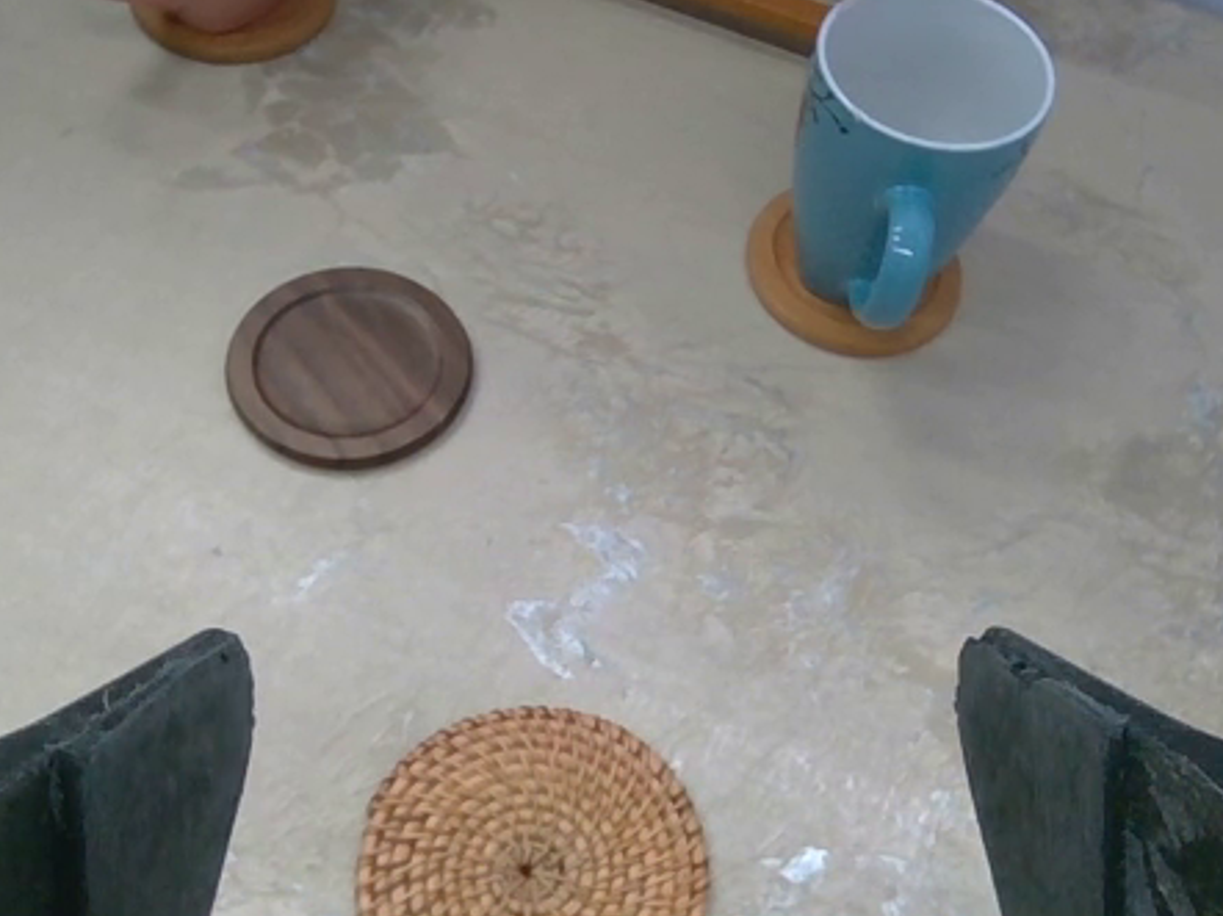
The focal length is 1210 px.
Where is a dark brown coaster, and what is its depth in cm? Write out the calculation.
Location: (347, 350)
Edge pixels: (228, 369), (471, 369)
Size in the image = 471 - 228 = 243 px
True size: about 8.9 cm
Distance from the camera = focal length * true size / size in the image = 1210 * 8.9 / 243 = 44.3 cm
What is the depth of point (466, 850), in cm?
36.6
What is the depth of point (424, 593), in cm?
41.1
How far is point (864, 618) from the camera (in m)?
0.422
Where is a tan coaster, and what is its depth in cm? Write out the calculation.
Location: (532, 856)
Edge pixels: (358, 886), (706, 886)
Size in the image = 706 - 358 = 348 px
True size: about 10.5 cm
Distance from the camera = focal length * true size / size in the image = 1210 * 10.5 / 348 = 36.5 cm
